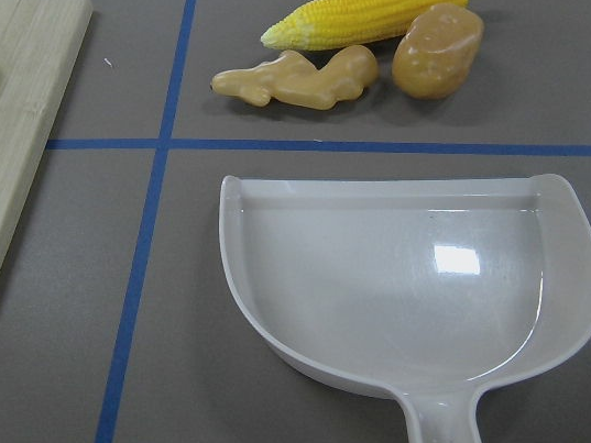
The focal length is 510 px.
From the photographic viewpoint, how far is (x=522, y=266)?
13.58 inches

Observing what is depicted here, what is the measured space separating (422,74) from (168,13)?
0.249 metres

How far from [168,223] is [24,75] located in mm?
187

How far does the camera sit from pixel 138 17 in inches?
18.68

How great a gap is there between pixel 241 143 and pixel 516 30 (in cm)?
27.4

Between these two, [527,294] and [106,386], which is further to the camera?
[527,294]

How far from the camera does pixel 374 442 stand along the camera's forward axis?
11.49 inches

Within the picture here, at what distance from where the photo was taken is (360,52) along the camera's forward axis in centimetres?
40.5

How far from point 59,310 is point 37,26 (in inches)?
10.53

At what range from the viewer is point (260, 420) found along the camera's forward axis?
297mm

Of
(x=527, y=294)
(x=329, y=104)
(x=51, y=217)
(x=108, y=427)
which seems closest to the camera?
(x=108, y=427)

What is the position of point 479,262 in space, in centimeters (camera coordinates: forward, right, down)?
(34.7, 12.3, 2.7)

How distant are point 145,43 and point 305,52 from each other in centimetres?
14.5

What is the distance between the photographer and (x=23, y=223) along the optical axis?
0.361m

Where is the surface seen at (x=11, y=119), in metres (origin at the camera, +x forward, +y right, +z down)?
(0.388, -0.220, -0.079)

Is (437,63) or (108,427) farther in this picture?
(437,63)

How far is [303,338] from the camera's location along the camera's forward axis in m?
0.321

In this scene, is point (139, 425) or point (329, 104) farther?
point (329, 104)

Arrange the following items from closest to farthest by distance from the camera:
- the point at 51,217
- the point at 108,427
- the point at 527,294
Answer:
the point at 108,427, the point at 527,294, the point at 51,217

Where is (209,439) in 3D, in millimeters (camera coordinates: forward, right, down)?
(292, -49, 124)

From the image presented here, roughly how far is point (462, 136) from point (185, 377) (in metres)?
0.271

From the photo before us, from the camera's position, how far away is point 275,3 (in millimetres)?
483

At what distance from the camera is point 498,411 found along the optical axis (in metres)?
0.301
